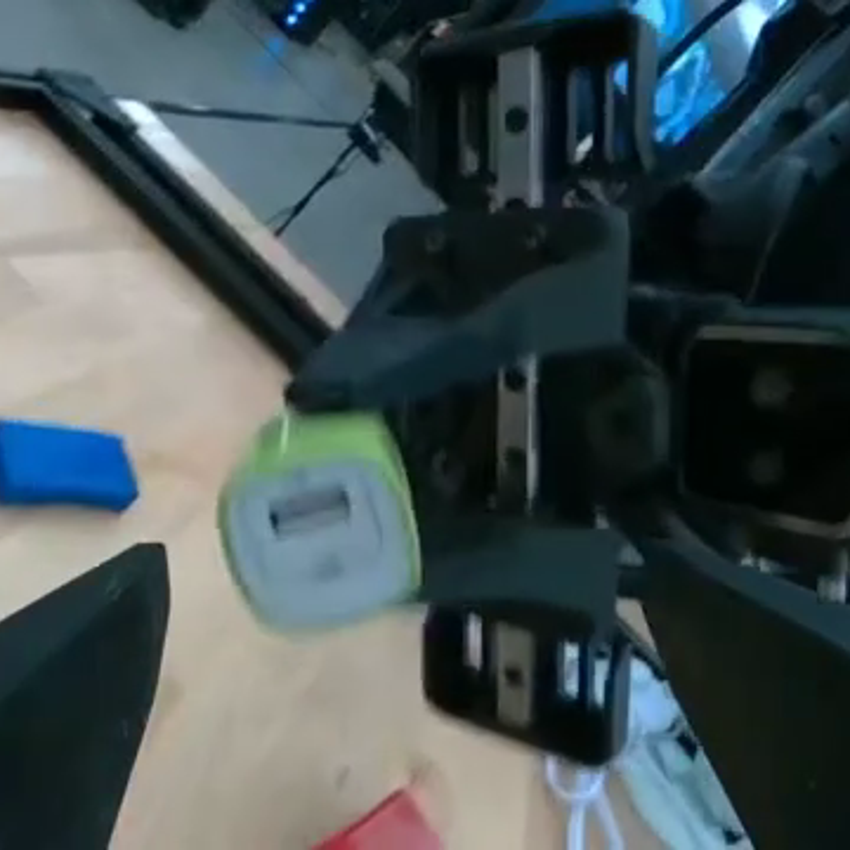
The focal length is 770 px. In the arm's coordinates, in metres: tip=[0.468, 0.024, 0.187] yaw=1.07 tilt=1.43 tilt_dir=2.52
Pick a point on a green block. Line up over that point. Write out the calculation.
Green block: pixel (322, 520)
Where the gripper would land: (383, 582)
Offset right in the image ≈ -0.012 m
Offset up in the image ≈ 0.005 m
Image right, in the arm's axes = (cos(yaw), sin(yaw)) = (cos(1.07), sin(1.07)) = (0.480, 0.877)
Image up, in the arm's axes = (-sin(yaw), cos(yaw)) = (-0.877, 0.480)
Move = offset right * image right + offset up * image up = -0.012 * (0.480, 0.877) + 0.005 * (-0.877, 0.480) = (-0.010, -0.008) m
Goal = tip + move = (0.468, 0.024) + (-0.010, -0.008) = (0.458, 0.016) m
Distance to move = sqrt((-0.010)^2 + (-0.008)^2) = 0.013 m
Lined up before the move (within 0.02 m)? 0.013 < 0.02, so yes
